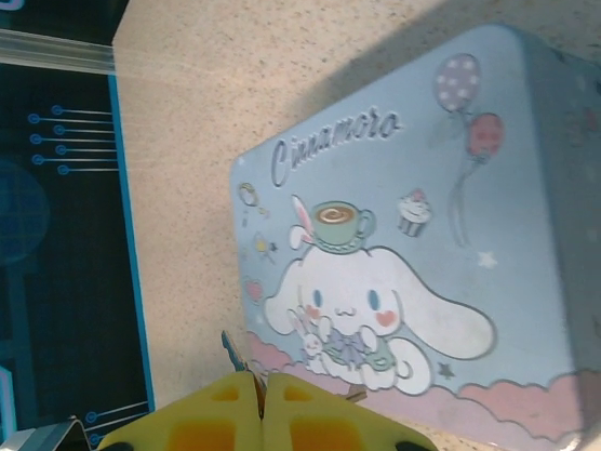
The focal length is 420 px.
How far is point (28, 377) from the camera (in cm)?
67.0
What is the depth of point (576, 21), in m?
0.166
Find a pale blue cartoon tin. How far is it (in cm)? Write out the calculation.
Location: (419, 224)
Edges: (415, 61), (415, 421)
Span in pixels = 421 − 61 = 360 px
True span ≈ 12.7 cm
Distance = focal length × true span / span in pixels = 420 × 12.7 / 360 = 14.8 cm
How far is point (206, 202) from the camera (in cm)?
46.2
